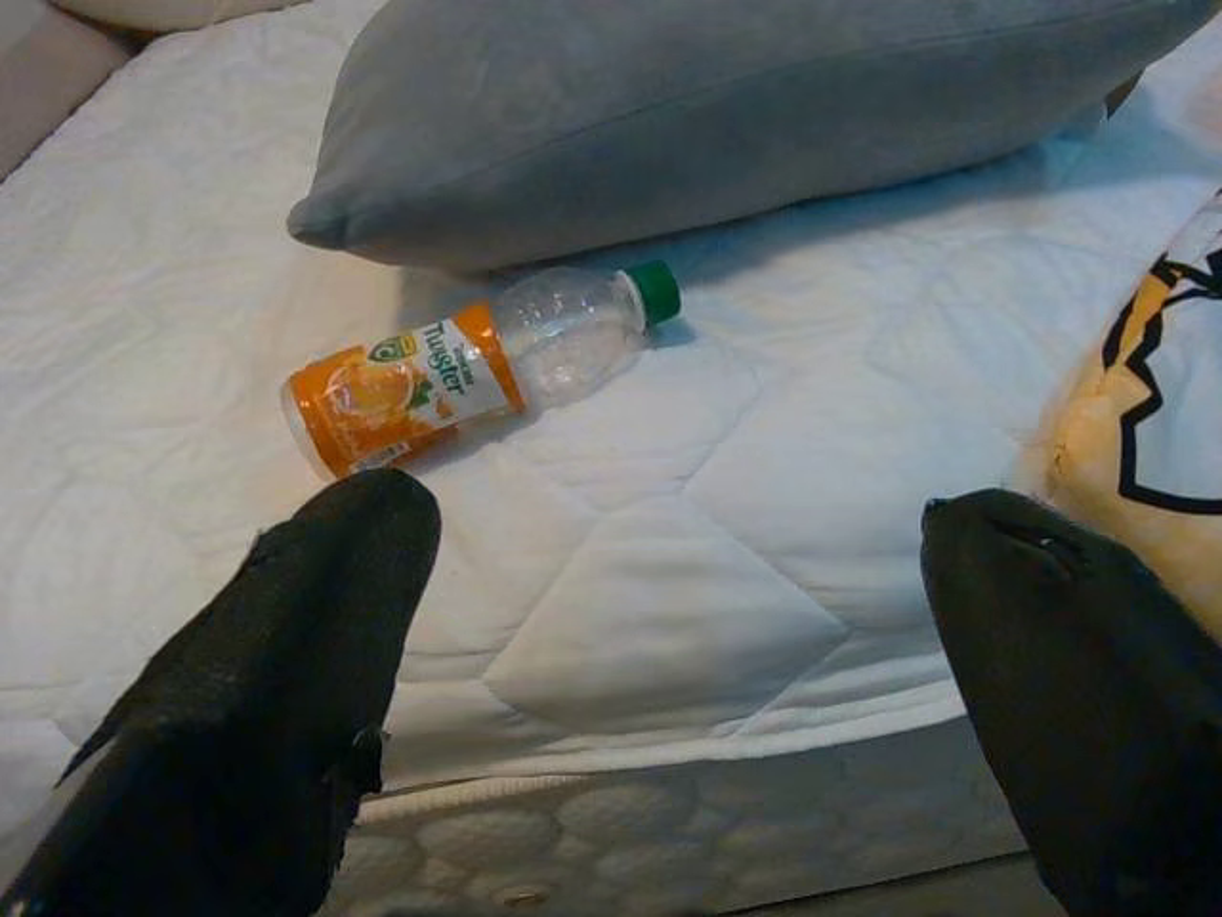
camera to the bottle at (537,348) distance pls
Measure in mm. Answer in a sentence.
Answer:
The bottle at (537,348) appears at a camera distance of 382 mm.
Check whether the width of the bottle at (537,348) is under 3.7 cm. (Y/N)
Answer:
N.
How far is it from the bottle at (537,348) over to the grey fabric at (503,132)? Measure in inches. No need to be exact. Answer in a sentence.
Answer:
A string stretched from the bottle at (537,348) to the grey fabric at (503,132) would measure 4 in.
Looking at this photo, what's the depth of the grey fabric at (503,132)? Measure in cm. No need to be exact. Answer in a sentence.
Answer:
Measured from the camera, the grey fabric at (503,132) is 34 cm away.
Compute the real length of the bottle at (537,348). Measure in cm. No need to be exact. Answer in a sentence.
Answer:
Taking its longest dimension, the bottle at (537,348) measures about 19 cm.
